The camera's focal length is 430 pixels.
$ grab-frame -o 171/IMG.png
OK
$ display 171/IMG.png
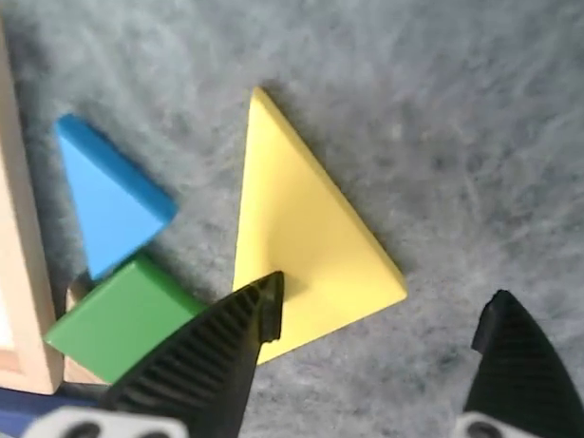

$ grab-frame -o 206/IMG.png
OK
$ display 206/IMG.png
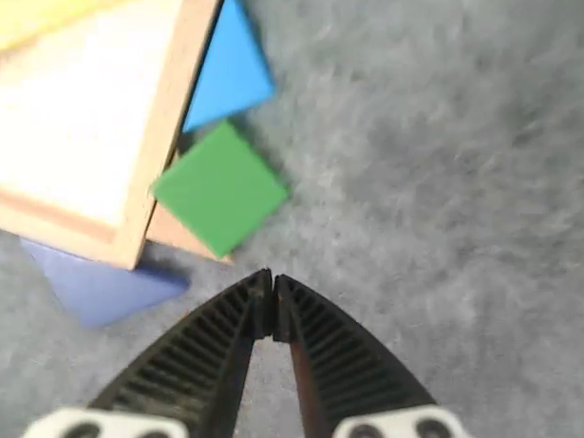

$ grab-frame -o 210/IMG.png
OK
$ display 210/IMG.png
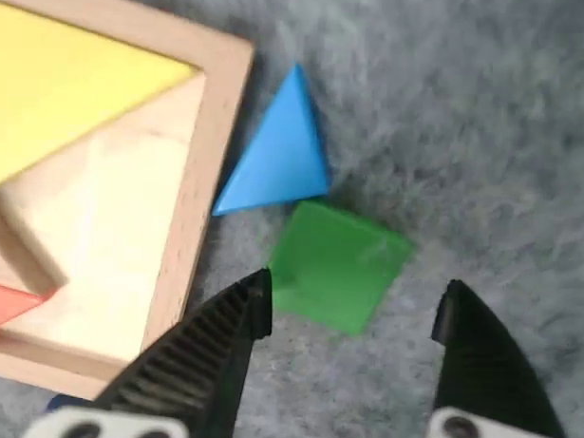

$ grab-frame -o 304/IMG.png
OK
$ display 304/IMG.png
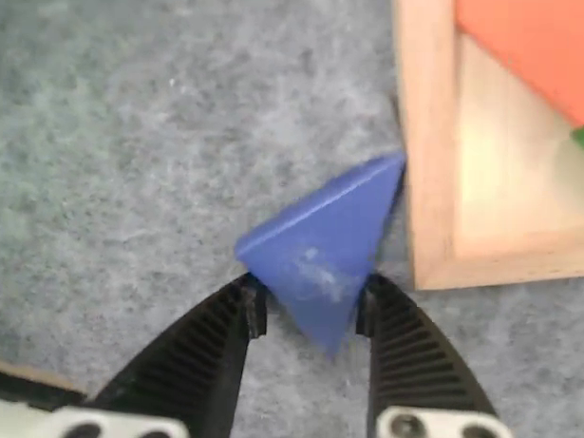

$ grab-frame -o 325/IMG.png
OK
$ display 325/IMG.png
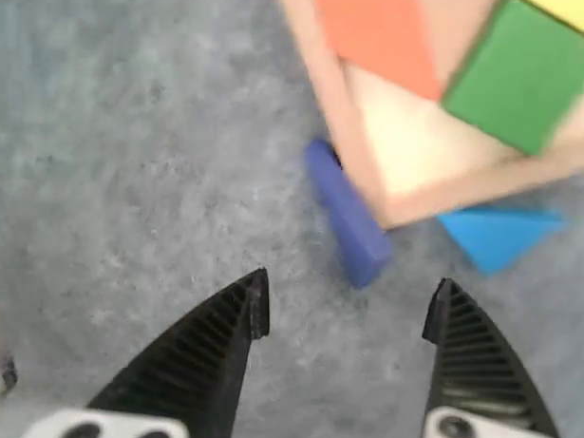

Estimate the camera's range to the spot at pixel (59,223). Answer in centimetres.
approximately 17.0 cm
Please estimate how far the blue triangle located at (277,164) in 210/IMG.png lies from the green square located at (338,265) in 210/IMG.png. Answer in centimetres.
approximately 3.5 cm
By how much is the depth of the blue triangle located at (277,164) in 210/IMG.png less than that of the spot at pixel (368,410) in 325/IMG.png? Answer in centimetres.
10.9 cm
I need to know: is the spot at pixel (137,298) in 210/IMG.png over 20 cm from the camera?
no
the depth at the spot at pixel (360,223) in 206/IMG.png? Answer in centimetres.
approximately 17.1 cm
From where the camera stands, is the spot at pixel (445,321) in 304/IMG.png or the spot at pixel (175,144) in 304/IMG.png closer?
the spot at pixel (175,144) in 304/IMG.png
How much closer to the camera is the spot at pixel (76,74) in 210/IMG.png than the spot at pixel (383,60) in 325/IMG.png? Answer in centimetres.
2.5 cm
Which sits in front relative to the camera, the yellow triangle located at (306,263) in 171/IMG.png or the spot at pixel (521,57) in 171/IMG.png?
the spot at pixel (521,57) in 171/IMG.png
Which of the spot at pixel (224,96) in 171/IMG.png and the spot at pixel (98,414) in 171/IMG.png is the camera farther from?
the spot at pixel (224,96) in 171/IMG.png
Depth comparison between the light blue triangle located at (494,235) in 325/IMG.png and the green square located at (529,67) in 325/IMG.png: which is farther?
the light blue triangle
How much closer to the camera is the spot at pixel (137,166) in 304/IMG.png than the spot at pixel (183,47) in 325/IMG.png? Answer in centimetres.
3.2 cm
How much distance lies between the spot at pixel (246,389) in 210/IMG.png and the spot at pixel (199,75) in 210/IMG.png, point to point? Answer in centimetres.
approximately 10.6 cm
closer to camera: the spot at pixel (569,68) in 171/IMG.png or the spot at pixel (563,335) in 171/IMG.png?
the spot at pixel (569,68) in 171/IMG.png
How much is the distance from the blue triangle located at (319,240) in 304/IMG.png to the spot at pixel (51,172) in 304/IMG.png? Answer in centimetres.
approximately 7.0 cm
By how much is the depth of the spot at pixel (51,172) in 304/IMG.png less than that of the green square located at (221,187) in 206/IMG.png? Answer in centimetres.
4.4 cm
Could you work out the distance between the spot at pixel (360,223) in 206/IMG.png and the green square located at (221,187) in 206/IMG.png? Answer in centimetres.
approximately 5.7 cm
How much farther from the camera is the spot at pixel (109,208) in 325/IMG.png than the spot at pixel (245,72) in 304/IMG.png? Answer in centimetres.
7.5 cm
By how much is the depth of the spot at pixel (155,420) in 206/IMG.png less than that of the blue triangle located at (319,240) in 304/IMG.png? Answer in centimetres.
3.6 cm
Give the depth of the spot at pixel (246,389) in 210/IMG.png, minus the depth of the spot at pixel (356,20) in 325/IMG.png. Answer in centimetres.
2.5 cm
